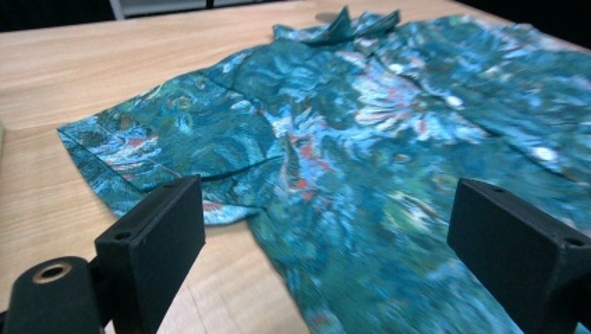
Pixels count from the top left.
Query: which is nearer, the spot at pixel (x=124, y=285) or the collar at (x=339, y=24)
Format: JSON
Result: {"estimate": "spot at pixel (x=124, y=285)"}
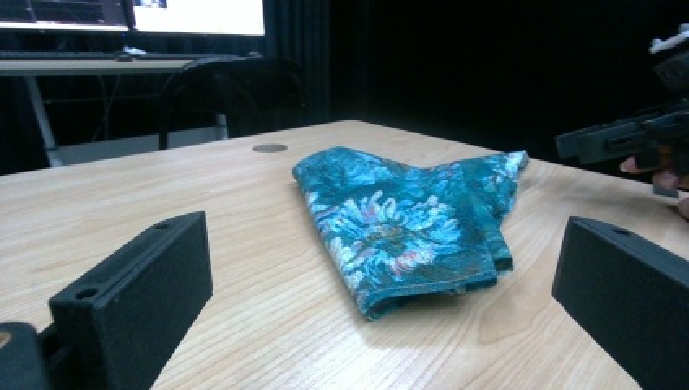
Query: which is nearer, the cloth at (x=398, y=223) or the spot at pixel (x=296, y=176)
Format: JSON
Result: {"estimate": "cloth at (x=398, y=223)"}
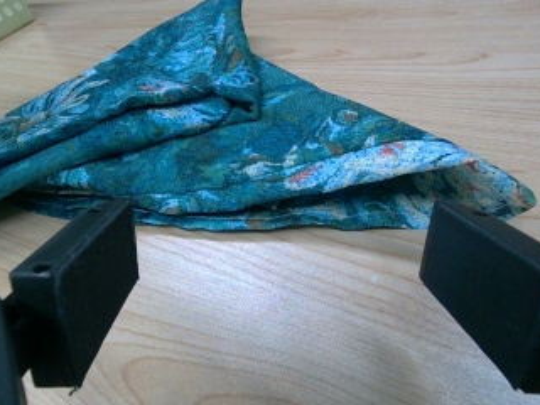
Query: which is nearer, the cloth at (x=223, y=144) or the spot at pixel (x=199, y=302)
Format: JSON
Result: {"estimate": "spot at pixel (x=199, y=302)"}
